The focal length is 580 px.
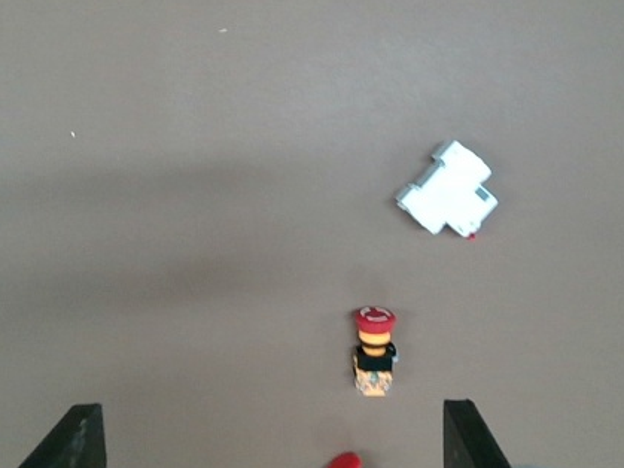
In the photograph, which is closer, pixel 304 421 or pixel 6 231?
pixel 6 231

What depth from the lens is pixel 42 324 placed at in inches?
21.80

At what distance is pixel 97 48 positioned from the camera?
20.05 inches

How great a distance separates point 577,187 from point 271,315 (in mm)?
317

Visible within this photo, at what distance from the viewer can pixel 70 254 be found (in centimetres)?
54.3

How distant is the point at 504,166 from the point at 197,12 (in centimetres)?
31.7

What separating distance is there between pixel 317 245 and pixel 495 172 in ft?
0.595

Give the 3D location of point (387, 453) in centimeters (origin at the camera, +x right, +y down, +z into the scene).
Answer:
(7.6, 22.1, 59.2)

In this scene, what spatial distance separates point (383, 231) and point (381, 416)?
0.187m

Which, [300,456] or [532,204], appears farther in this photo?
[300,456]

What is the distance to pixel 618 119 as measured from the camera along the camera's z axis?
21.15 inches

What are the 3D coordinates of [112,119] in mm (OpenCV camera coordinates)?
(-183, -105, 521)

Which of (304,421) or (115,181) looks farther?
(304,421)

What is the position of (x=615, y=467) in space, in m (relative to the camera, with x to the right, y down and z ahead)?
(0.313, 0.240, 0.603)

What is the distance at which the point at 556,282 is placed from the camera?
565mm

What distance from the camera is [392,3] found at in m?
0.511

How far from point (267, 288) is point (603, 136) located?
35.1 cm

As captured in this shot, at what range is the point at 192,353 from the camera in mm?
565

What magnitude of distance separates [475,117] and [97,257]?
1.242 ft

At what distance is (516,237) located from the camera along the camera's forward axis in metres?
0.555

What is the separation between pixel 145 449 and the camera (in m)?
0.581
